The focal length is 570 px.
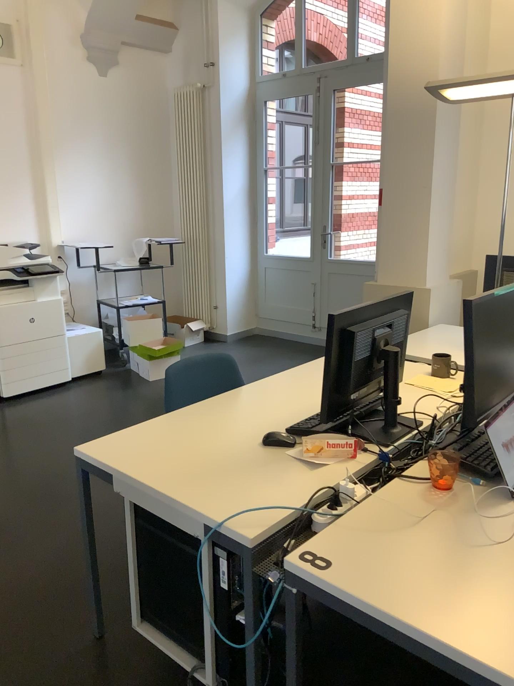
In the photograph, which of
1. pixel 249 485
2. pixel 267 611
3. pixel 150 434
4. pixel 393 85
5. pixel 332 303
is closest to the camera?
pixel 267 611

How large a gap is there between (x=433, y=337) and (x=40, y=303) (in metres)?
3.04

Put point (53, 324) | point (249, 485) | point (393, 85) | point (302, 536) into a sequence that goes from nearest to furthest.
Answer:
1. point (302, 536)
2. point (249, 485)
3. point (393, 85)
4. point (53, 324)

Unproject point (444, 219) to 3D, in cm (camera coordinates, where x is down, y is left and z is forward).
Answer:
(-71, -116, 351)

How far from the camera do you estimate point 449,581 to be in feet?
3.92

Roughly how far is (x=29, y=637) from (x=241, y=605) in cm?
99

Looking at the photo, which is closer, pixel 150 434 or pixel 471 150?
pixel 150 434

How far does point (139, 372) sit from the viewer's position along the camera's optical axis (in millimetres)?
4961

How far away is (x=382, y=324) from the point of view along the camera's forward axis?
6.20 feet

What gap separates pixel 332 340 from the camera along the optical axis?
179 centimetres

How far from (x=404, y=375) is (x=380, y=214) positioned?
152 centimetres

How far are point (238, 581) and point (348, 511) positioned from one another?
349mm

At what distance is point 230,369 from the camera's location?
252cm

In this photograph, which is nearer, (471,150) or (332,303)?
(471,150)

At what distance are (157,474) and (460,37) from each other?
10.1ft

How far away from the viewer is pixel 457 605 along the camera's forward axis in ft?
3.69

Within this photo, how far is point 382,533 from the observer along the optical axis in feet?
4.50

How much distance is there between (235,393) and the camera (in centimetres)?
237

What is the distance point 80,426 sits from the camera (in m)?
3.94

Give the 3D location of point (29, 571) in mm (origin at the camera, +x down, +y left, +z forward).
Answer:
(987, 951, 2395)

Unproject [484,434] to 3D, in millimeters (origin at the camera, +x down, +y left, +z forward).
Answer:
(263, -610, 1521)

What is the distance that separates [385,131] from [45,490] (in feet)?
9.52

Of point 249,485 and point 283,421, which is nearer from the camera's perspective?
point 249,485
